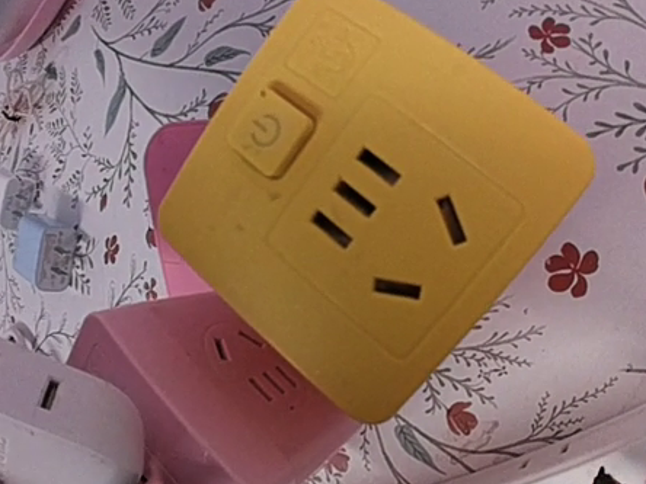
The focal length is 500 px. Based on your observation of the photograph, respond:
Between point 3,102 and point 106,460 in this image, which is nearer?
point 106,460

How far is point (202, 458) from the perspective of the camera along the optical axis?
91 millimetres

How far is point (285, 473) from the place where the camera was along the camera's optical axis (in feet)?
0.32

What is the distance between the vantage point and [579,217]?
13.9 centimetres

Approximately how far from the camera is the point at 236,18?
0.23 m

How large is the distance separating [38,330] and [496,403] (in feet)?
1.02

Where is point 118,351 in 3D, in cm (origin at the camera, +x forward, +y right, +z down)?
(10.1, -4.5, 2.3)

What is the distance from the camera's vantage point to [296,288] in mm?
84

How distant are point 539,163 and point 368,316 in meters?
0.04

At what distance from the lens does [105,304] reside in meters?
0.27

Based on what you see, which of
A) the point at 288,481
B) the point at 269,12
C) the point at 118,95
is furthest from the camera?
the point at 118,95

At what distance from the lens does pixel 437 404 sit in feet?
0.52

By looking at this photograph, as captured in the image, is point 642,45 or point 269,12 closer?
point 642,45

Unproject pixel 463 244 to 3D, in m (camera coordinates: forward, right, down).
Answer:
(0.073, 0.021, 0.000)

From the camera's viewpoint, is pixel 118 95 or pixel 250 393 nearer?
pixel 250 393

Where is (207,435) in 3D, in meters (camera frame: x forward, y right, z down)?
(0.094, -0.024, 0.039)

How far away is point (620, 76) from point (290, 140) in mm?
119

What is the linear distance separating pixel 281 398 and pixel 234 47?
180 mm

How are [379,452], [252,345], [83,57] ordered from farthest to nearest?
[83,57] > [379,452] > [252,345]

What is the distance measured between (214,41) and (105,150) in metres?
0.10

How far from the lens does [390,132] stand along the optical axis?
3.03 inches

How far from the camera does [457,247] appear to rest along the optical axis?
0.241ft

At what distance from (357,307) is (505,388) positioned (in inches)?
3.59
